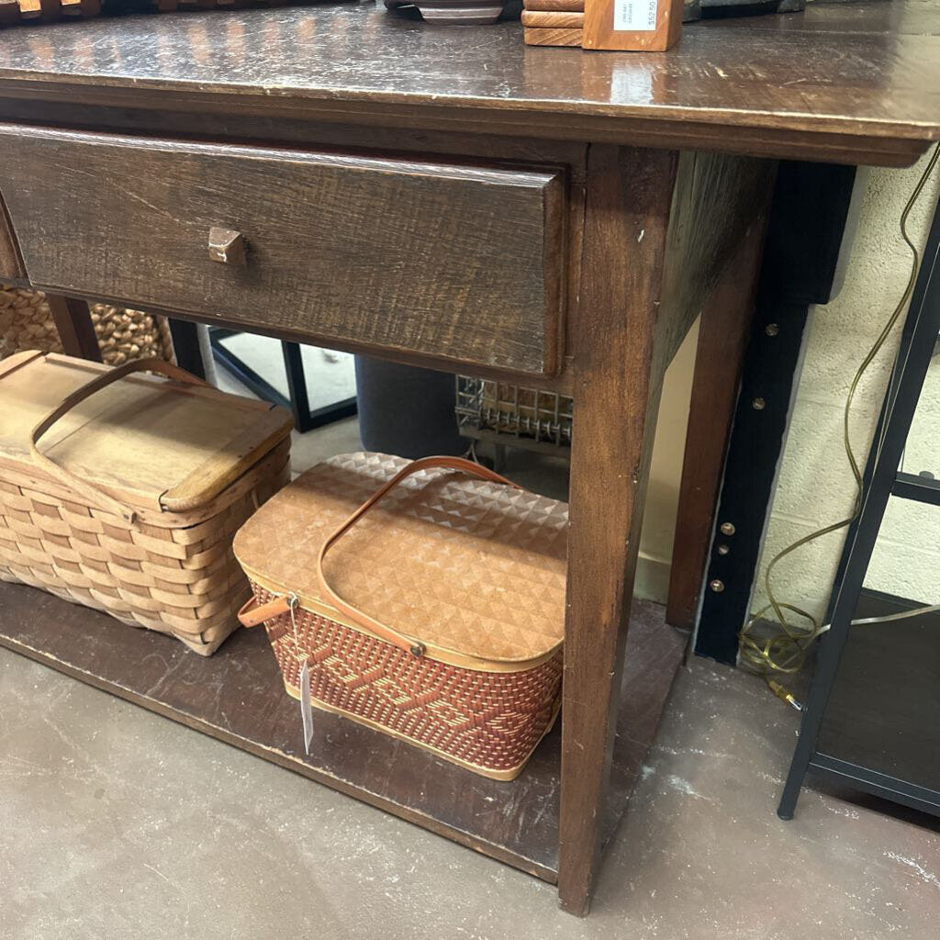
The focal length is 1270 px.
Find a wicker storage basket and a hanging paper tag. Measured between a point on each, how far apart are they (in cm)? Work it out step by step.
Wicker storage basket: at (421, 588), depth ≈ 138.0 cm
Hanging paper tag: at (306, 706), depth ≈ 143.3 cm
Offset in the image plane ≈ 19.1 cm
Depth offset = 143.3 - 138.0 = 5.3 cm
Distance = sqrt(offset in the image plane^2 + depth offset^2) = sqrt(19.1^2 + 5.3^2) = 19.8 cm
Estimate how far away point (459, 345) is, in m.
1.07
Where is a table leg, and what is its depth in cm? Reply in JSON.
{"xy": [609, 478], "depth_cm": 109.5}
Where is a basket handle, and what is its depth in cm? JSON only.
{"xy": [360, 513], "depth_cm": 145.0}
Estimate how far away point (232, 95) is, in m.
1.04
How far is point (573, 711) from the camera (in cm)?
122.7
